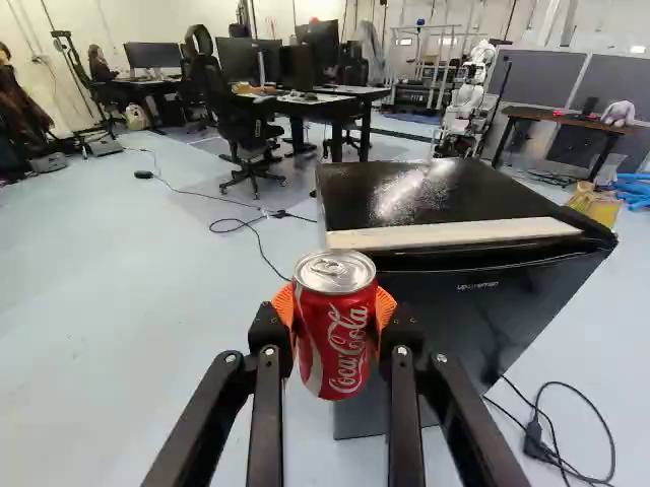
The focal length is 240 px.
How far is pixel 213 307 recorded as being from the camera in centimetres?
125.9

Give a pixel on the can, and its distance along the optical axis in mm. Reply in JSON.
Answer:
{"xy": [335, 340], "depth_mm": 158}

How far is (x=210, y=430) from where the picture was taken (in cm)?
9.6

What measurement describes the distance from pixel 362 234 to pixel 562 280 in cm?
35.8

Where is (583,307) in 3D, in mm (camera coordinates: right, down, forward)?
(1349, 297, 1284)

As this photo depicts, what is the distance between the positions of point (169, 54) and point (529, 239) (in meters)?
4.86

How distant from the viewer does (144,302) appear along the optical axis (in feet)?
4.18

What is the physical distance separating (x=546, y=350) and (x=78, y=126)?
6.61 meters

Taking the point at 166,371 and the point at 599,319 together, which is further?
the point at 599,319

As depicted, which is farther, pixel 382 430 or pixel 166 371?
pixel 166 371

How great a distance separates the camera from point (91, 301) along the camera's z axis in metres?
1.27

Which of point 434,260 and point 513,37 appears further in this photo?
point 513,37

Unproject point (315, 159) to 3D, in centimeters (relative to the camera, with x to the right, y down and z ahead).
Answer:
(-24.3, -121.3, 316.0)

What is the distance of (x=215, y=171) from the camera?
2755 millimetres

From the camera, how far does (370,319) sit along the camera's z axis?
158mm

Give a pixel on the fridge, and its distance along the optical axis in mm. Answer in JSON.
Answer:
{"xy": [457, 294], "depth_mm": 394}

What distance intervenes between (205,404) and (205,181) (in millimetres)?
2881

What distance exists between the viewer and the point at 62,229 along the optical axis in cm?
180.7

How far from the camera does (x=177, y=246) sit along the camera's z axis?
1.66 m
